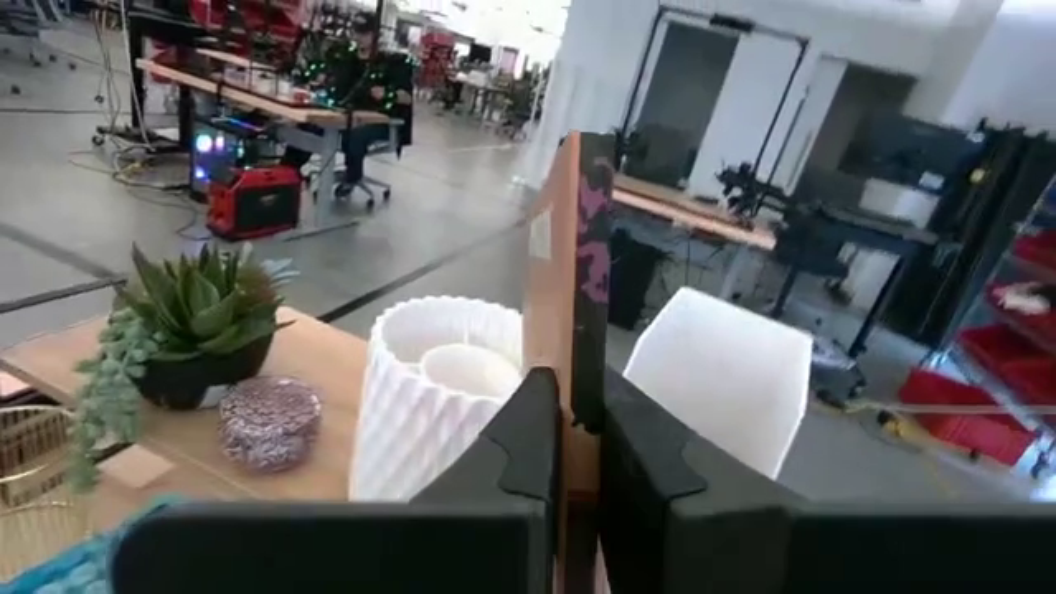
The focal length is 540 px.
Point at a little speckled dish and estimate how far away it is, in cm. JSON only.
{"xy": [268, 419], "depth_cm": 32.7}
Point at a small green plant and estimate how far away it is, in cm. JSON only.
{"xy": [190, 322], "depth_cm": 33.1}
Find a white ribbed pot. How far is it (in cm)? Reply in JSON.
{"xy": [438, 396], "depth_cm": 25.8}
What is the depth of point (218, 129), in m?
3.186
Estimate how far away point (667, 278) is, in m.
3.504
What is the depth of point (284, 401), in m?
0.346
